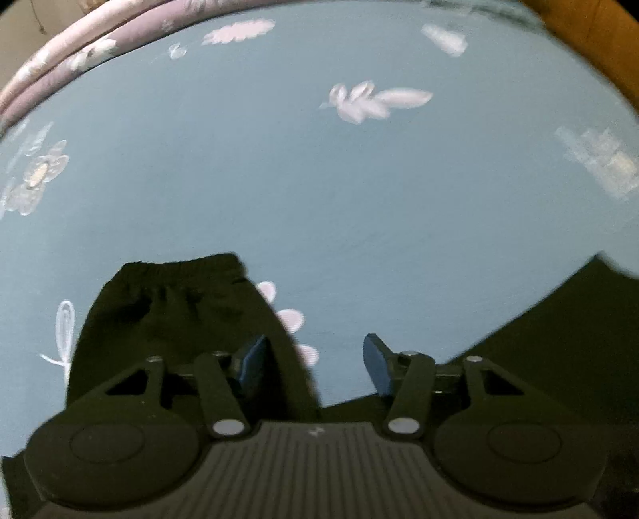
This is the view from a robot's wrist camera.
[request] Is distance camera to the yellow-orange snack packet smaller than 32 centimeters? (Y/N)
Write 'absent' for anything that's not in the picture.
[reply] absent
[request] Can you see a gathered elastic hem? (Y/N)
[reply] Y
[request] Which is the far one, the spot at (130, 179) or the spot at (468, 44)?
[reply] the spot at (468, 44)
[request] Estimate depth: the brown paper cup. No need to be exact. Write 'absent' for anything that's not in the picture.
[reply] absent
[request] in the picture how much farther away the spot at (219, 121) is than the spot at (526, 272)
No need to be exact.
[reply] approx. 10 centimeters
